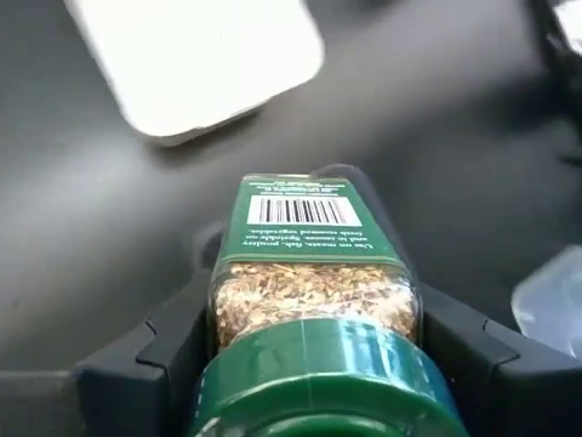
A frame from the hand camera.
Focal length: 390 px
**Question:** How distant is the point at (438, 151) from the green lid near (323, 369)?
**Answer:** 40 cm

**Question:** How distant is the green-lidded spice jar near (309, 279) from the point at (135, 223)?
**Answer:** 27 cm

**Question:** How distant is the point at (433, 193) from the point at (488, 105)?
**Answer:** 12 cm

